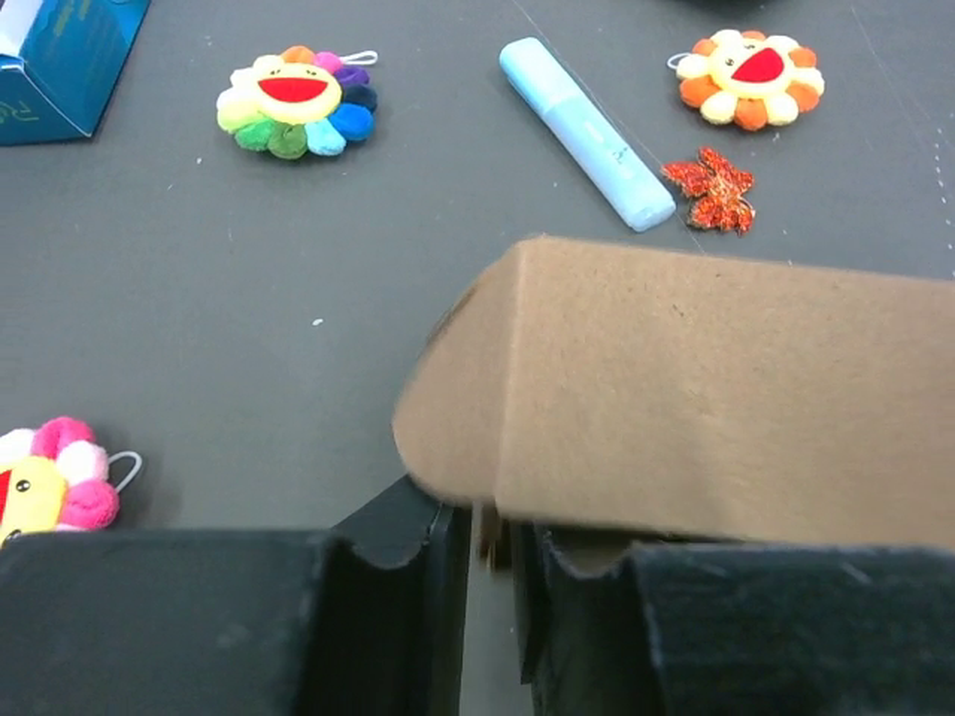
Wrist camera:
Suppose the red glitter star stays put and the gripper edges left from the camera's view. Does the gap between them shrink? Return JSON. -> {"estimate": "no"}
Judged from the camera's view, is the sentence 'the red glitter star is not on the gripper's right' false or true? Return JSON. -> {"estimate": "false"}
